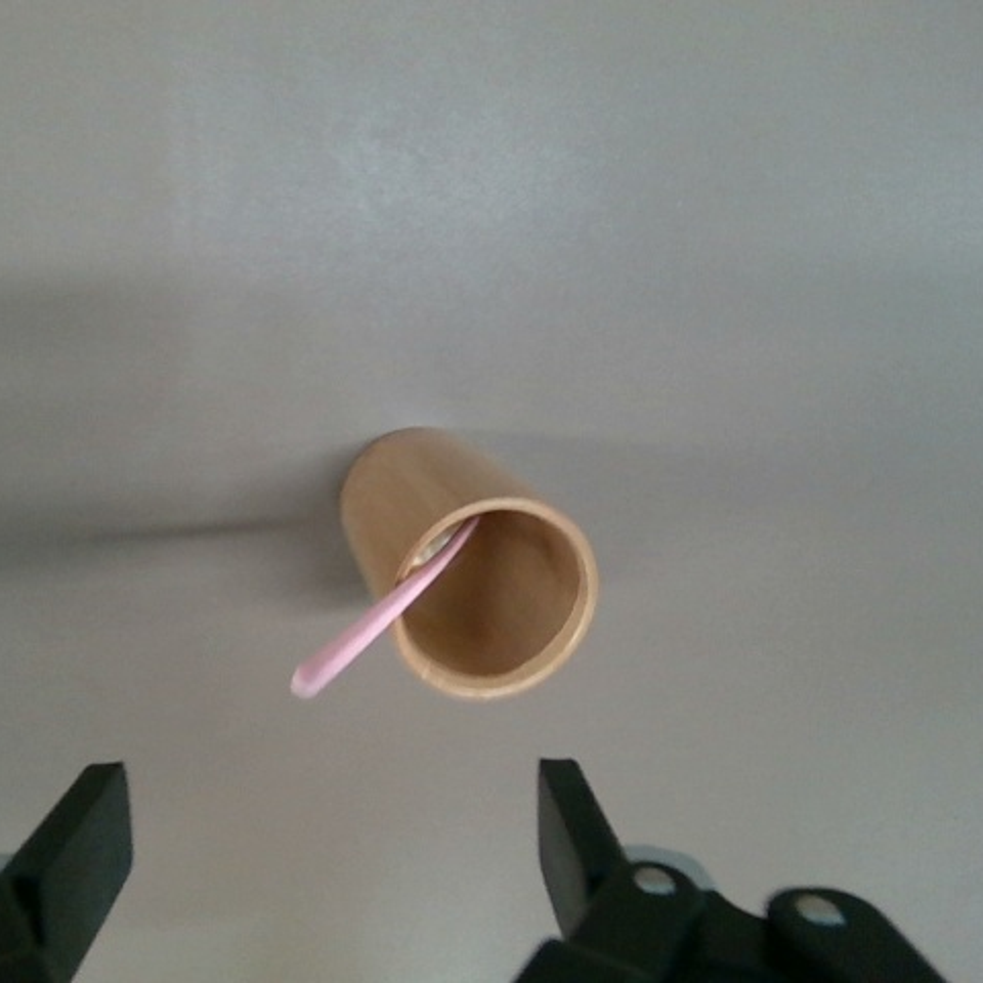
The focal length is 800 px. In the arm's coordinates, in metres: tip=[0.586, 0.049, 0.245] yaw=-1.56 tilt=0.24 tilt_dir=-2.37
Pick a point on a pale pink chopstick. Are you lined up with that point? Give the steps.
Pale pink chopstick: at (373, 627)
Spot straight below the gripper: (277, 479)
Error right in the picture ≈ 0.021 m
Error up in the picture ≈ -0.003 m
Picture right, in the arm's axes = (cos(yaw), sin(yaw)) = (cos(-1.56), sin(-1.56)) = (0.011, -1.000)
Picture up, in the arm's axes = (-sin(yaw), cos(yaw)) = (1.000, 0.011)
Move = error right × picture right + error up × picture up = 0.021 × (0.011, -1.000) + (-0.003) × (1.000, 0.011) = (-0.003, -0.021) m
New position = tip + move = (0.586, 0.049) + (-0.003, -0.021) = (0.583, 0.028) m
Distance to move = √((-0.003)² + (-0.021)²) = 0.021 m
Lined up (within 0.02 m)? 0.021 ≥ 0.02, so no
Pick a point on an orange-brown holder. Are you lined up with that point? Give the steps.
Orange-brown holder: at (488, 592)
Spot straight below the gripper: (277, 479)
Error right in the picture ≈ 0.091 m
Error up in the picture ≈ -0.043 m
Picture right, in the arm's axes = (cos(yaw), sin(yaw)) = (cos(-1.56), sin(-1.56)) = (0.011, -1.000)
Picture up, in the arm's axes = (-sin(yaw), cos(yaw)) = (1.000, 0.011)
Move = error right × picture right + error up × picture up = 0.091 × (0.011, -1.000) + (-0.043) × (1.000, 0.011) = (-0.042, -0.091) m
New position = tip + move = (0.586, 0.049) + (-0.042, -0.091) = (0.544, -0.042) m
Distance to move = √((-0.042)² + (-0.091)²) = 0.100 m
Lined up (within 0.02 m)? 0.100 ≥ 0.02, so no
